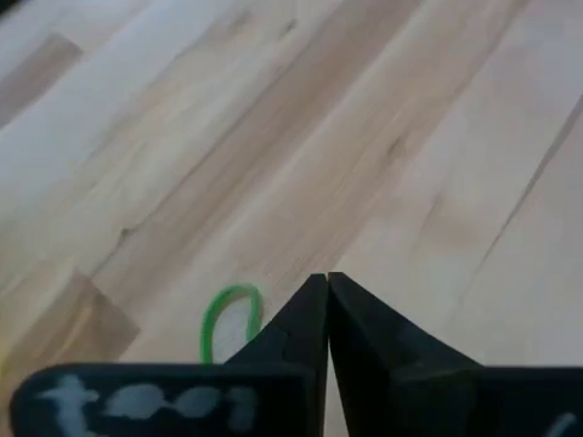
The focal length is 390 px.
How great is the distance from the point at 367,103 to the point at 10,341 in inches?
6.98

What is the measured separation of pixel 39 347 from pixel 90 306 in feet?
0.075

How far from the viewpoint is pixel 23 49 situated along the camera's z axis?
21.9 cm

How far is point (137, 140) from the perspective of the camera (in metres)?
0.185

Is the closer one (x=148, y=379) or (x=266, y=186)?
(x=148, y=379)

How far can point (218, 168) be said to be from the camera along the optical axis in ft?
0.572

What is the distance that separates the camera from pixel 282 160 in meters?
0.173

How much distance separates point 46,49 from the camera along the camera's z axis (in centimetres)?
21.8

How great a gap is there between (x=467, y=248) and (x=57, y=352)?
159 mm

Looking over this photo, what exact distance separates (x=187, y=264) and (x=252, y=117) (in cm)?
7.5

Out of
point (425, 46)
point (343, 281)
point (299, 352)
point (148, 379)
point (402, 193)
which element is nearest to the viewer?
point (148, 379)

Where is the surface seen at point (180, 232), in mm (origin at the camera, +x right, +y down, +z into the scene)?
(-46, 6, 162)

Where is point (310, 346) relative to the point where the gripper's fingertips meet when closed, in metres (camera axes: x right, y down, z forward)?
(-0.008, 0.001, -0.045)

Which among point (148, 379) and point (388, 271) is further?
point (388, 271)

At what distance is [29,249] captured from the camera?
0.539 ft

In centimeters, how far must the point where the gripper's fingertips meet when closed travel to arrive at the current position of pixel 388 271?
4.6

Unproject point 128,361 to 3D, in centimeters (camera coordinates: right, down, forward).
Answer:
(-5.9, 5.2, 14.2)

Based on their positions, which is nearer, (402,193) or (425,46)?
(402,193)

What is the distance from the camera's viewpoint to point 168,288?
0.500ft

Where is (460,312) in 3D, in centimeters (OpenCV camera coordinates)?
(6.0, 3.4, 13.9)

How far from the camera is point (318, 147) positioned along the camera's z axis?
17.5 centimetres

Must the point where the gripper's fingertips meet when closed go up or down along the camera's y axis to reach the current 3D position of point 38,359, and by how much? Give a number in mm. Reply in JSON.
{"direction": "down", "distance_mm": 32}

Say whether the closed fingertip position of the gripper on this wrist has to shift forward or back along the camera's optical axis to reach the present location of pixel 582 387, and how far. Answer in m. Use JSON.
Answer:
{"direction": "back", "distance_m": 0.074}

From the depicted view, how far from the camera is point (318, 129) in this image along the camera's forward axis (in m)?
0.179

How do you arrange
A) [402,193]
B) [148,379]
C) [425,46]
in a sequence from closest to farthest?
[148,379], [402,193], [425,46]

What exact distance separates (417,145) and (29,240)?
171mm
